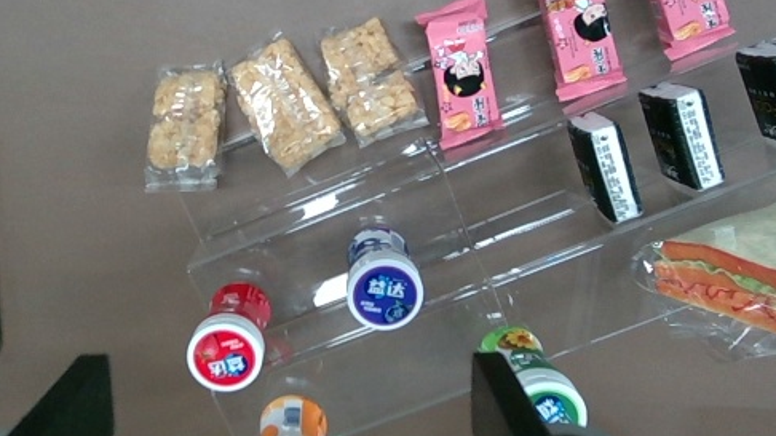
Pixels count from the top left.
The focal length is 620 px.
[request] Quick check: is the white lid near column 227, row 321 left or right of the hand in the frame?
[reply] left
[request] If the sandwich were picked up and set down at the white lid, which way would it have moved across the image: left or right?
[reply] left
[request] Picture the gripper moving 0.1 m forward the way it points: would its fingertips end up past the sandwich? Return a boolean.
[reply] false
